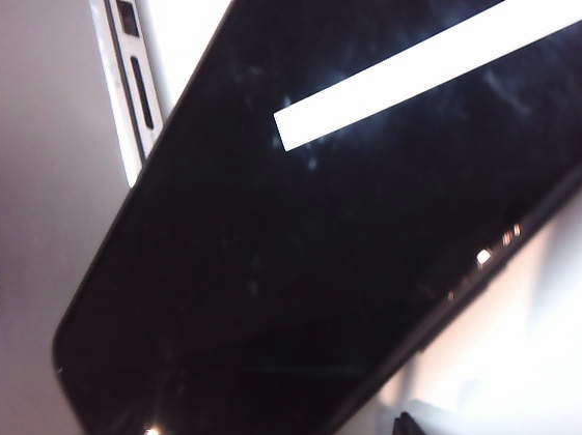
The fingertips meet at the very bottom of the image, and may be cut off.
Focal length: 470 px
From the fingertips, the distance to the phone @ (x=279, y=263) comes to 3 cm.
